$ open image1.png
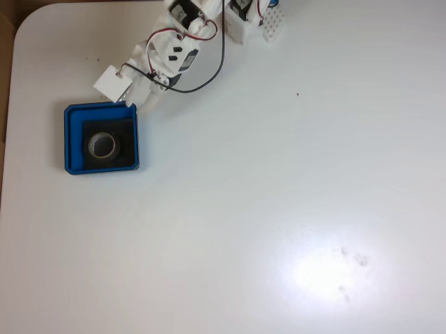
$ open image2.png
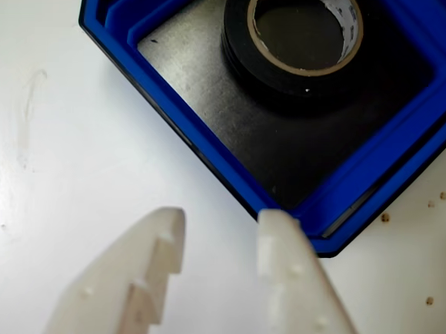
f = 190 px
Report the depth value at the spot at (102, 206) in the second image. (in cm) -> 16.7
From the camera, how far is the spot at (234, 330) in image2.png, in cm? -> 16.4
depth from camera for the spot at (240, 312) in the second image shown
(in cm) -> 16.5
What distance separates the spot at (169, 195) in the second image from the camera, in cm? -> 16.8
